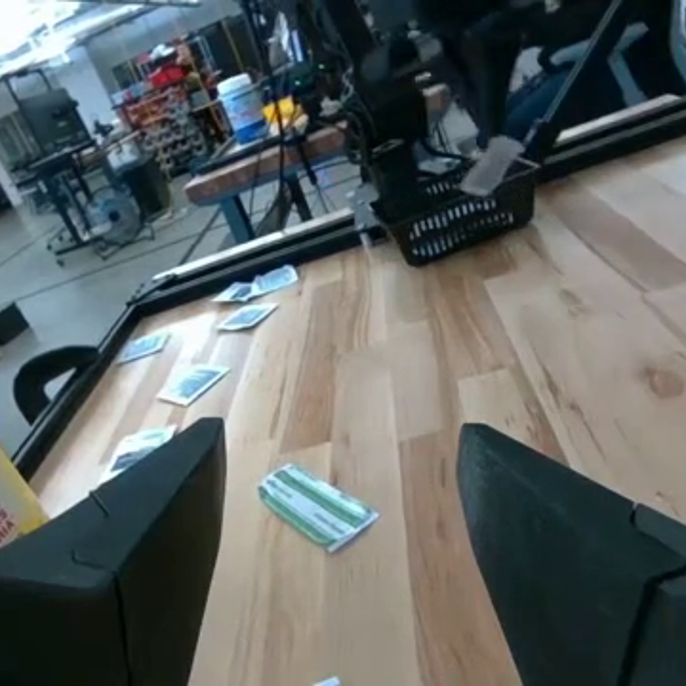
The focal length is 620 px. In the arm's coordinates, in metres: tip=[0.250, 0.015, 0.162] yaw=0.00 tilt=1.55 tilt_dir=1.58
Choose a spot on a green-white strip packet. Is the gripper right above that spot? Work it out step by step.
Green-white strip packet: at (321, 511)
Spot straight below the gripper: below the image
Error right in the image ≈ -0.057 m
Error up in the image ≈ 0.206 m
Image right, in the arm's axes = (cos(yaw), sin(yaw)) = (cos(0.00), sin(0.00)) = (1.000, 0.000)
Image up, in the arm's axes = (-sin(yaw), cos(yaw)) = (0.000, 1.000)
Move = error right × image right + error up × image up = -0.057 × (1.000, 0.000) + 0.206 × (0.000, 1.000) = (-0.057, 0.206) m
Target = tip + move = (0.250, 0.015) + (-0.057, 0.206) = (0.193, 0.221) m
Length of the move = √((-0.057)² + 0.206²) = 0.214 m
Lined up (within 0.02 m)? 0.214 ≥ 0.02, so no
